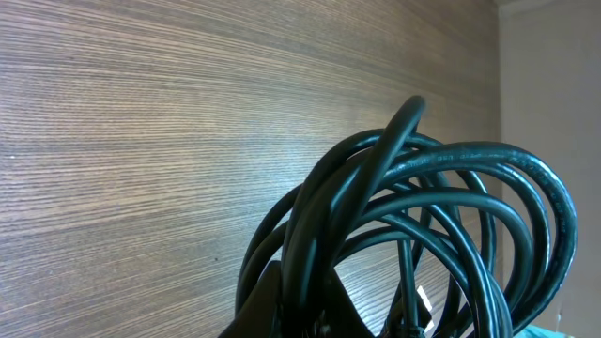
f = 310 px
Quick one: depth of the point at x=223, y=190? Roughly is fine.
28 cm or so.

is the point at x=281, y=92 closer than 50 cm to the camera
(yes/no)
Yes

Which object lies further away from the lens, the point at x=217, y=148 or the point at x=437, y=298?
The point at x=437, y=298, I'd say.

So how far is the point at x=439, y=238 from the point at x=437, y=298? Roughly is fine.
My estimate is 52 cm.

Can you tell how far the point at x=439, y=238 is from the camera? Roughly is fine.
The point at x=439, y=238 sits about 11 cm away.

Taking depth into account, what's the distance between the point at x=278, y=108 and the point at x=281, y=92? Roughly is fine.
About 2 cm, straight-line.

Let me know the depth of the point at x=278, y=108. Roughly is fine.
32 cm, roughly.

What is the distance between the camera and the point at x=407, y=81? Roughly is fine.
Somewhere near 48 cm.

